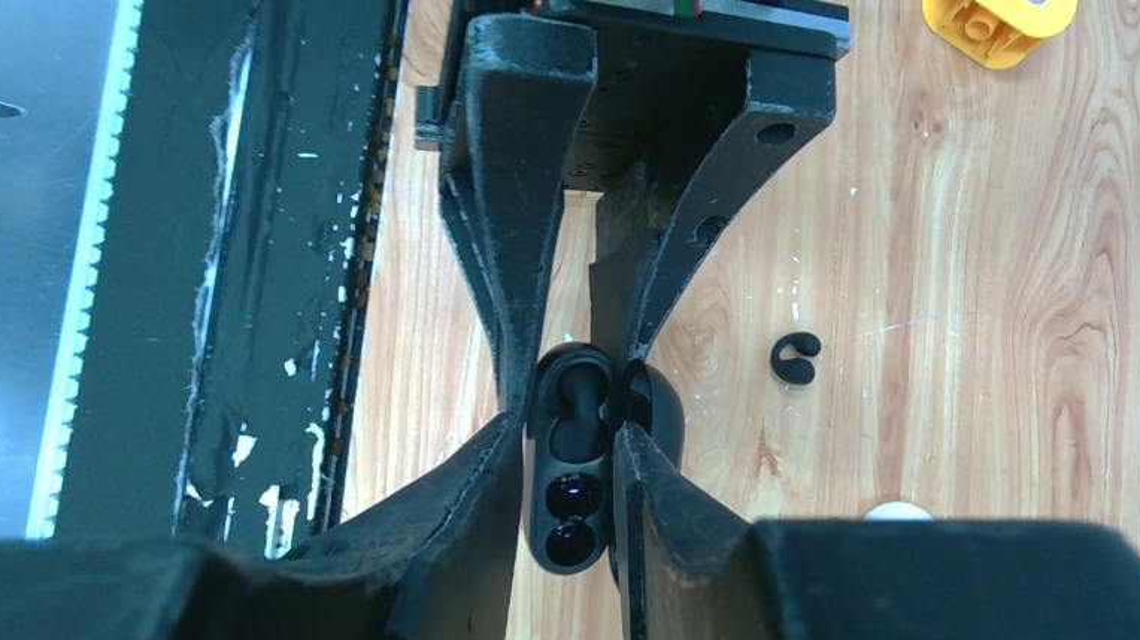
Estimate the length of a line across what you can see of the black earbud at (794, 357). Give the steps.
Real span ≈ 2.5 cm
Edge pixels: (788, 383), (800, 333)
Span in pixels = √((800 − 788)² + (383 − 333)²) = 51 px
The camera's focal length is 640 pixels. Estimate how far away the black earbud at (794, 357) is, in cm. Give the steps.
Depth = focal length × real span ÷ span in pixels = 640 × 2.5 ÷ 51 = 31.4 cm
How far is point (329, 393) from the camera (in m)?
0.309
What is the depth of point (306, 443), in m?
0.306
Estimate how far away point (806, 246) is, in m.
0.325
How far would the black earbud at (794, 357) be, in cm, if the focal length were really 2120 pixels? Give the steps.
Depth = focal length × real span ÷ span in pixels = 2120 × 2.5 ÷ 51 = 103.9 cm
